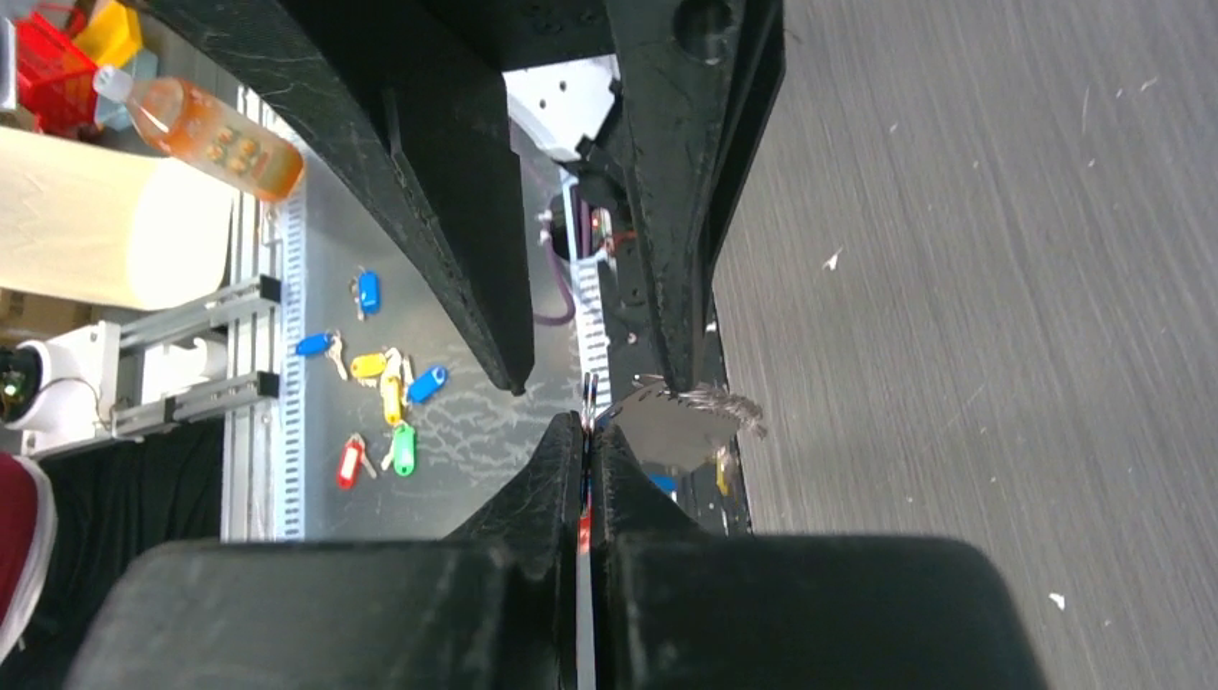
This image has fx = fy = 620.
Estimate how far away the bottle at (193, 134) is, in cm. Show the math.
Physical size: about 7.5 cm
Edge pixels: (181, 160), (213, 96)
Apparent size = sqrt((213 - 181)^2 + (160 - 96)^2) = 72 px
Depth = focal length * physical size / apparent size = 620 * 7.5 / 72 = 64.6 cm
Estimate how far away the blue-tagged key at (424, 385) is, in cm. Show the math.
Physical size: about 4.9 cm
Edge pixels: (409, 398), (446, 368)
Apparent size = sqrt((446 - 409)^2 + (398 - 368)^2) = 48 px
Depth = focal length * physical size / apparent size = 620 * 4.9 / 48 = 63.3 cm
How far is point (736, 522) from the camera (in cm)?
49.4
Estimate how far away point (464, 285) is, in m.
0.127
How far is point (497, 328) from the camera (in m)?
0.138
